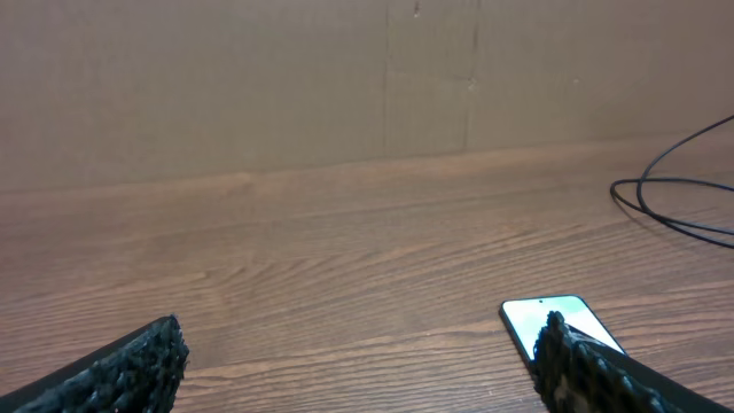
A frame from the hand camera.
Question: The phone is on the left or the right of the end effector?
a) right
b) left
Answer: a

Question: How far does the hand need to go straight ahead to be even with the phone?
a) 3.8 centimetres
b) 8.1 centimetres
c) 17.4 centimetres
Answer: c

